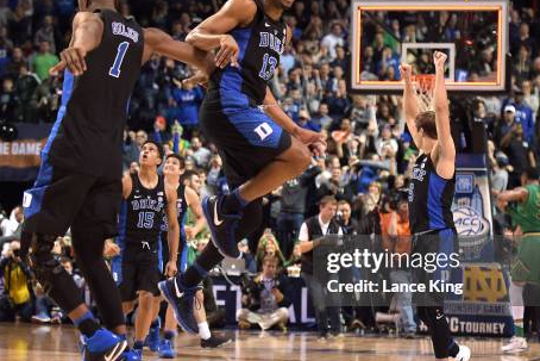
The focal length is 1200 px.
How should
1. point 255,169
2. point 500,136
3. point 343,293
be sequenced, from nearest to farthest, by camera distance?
point 255,169 → point 343,293 → point 500,136

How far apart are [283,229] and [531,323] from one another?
407cm

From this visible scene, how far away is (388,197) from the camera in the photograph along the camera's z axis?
16.9 meters

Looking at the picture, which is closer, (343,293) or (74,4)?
(343,293)

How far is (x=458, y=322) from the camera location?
16.5 metres

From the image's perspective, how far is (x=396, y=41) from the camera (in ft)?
52.6

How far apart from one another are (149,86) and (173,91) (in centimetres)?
64

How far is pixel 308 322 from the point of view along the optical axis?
17624mm

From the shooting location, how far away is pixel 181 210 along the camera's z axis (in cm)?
1296

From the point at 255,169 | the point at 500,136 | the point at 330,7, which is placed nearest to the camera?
the point at 255,169

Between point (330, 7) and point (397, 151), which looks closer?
point (397, 151)

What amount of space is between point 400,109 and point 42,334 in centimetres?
743

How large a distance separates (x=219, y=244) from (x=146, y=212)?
488 cm

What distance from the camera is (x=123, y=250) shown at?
41.3 ft

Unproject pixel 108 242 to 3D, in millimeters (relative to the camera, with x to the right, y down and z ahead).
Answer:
(-1938, 744, 14336)

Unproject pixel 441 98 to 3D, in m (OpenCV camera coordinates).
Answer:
(1.41, -0.67, 9.82)

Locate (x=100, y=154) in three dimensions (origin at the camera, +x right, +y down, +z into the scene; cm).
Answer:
(-96, -15, 677)

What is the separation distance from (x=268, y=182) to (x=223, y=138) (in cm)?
40

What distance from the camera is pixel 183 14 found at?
956 inches

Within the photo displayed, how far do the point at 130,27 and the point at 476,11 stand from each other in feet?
30.7

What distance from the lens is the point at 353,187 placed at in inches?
724

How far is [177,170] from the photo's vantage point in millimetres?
12860

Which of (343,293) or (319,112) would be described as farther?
(319,112)
